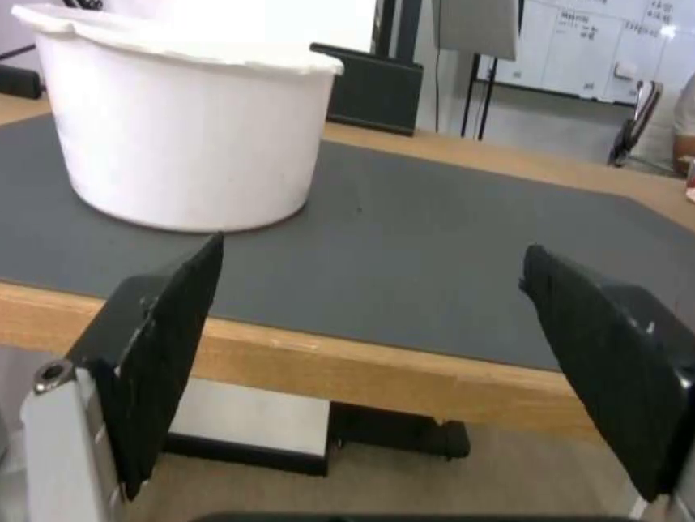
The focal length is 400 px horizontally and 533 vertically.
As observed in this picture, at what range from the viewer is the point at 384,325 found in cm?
23.0

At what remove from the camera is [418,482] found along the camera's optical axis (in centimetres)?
117.6

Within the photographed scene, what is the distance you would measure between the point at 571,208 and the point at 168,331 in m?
0.503

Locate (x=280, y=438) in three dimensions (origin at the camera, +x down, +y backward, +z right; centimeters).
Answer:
(38.0, -111.9, -19.1)

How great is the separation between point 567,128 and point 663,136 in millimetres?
1059

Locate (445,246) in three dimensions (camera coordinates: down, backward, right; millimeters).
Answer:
(-9, -329, 82)

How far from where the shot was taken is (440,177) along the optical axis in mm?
503

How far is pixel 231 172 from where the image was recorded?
257 mm

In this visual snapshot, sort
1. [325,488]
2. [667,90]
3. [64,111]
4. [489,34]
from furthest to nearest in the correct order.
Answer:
[667,90]
[489,34]
[325,488]
[64,111]

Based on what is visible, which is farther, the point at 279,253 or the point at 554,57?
the point at 554,57

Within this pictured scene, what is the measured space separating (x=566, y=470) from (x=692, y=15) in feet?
8.862

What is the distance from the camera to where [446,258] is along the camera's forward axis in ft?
1.025

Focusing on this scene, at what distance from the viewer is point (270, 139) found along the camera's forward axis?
10.37 inches

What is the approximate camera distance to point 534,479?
4.139ft

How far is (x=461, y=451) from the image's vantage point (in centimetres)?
126.6

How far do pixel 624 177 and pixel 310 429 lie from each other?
87.0cm

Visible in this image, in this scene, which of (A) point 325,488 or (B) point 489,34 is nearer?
(A) point 325,488

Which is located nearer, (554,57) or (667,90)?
(667,90)

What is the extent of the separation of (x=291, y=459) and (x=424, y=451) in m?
0.430

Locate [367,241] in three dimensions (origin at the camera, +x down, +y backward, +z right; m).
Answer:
(-0.011, -0.311, 0.015)

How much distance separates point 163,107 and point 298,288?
0.370 feet

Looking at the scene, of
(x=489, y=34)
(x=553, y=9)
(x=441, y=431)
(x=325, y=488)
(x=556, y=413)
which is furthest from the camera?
(x=553, y=9)

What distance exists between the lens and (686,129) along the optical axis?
180.4 cm
